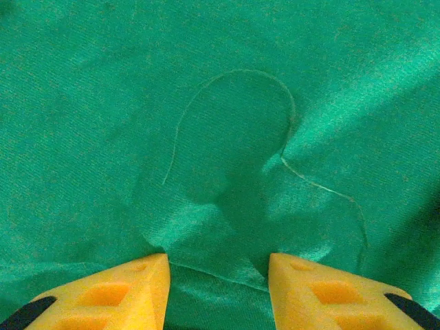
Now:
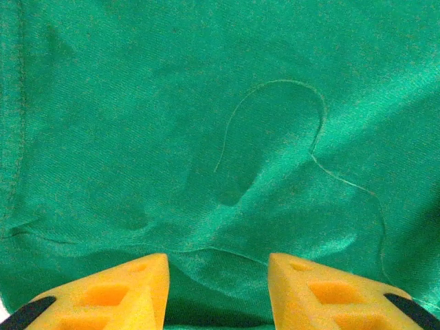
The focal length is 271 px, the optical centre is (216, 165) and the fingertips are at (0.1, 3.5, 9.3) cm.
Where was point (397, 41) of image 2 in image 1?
[384, 18]
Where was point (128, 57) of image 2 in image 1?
[54, 42]
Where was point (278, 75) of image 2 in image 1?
[238, 64]
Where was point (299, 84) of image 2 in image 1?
[262, 74]
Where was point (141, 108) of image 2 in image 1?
[73, 107]
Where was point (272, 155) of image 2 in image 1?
[233, 159]
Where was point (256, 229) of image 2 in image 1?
[218, 241]
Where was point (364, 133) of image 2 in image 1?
[344, 130]
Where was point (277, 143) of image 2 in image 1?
[237, 146]
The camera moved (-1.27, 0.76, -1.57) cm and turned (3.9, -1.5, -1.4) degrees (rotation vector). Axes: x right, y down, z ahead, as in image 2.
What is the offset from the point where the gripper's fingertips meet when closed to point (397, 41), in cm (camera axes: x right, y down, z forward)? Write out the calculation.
Match in image 1: (384, 18)
Lens distortion: small
With the camera's turn undone = (384, 18) rotated by (-3.9, 1.5, 1.4) degrees = (391, 43)
Disparity in x = 391 − 397 = -6 px, too small to triangulate
Depth ≈ 9.1 cm
Right of the camera ≈ 6.2 cm
Down from the camera ≈ -4.3 cm
From the fingertips = (right, down, depth) − fingertips = (6.2, -4.3, 9.1) − (0.1, 3.5, 9.3) = (6.1, -7.8, -0.2) cm
Is that point where the fingertips would close? no
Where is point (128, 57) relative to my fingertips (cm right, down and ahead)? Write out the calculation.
Match in image 1: (54, 42)
Lens distortion: small
With the camera's turn undone = (54, 42) rotated by (-3.9, 1.5, 1.4) degrees = (71, 62)
Disparity in x = 71 − 128 = -57 px
Pixels from centre = 71 − 216 = -145 px
Depth = (focal length × move right − pixels from centre × move ahead) ÷ disparity = (271 × (-1.27) − (-145) × (-1.57)) ÷ (-57) = (-344.17 − 227.65) ÷ (-57) = -571.82 ÷ (-57) = 10.0 cm
Right of the camera = (x − centre x) × depth ÷ focal length = (128 − 216) × 10.0 ÷ 271 = -3.2 cm
Down from the camera = (y − centre y) × depth ÷ focal length = (57 − 165) × 10.0 ÷ 271 = -4.0 cm
From the fingertips = (right, down, depth) − fingertips = (-3.2, -4.0, 10.0) − (0.1, 3.5, 9.3) = (-3.3, -7.5, 0.7) cm
Is that point where the fingertips would close? no
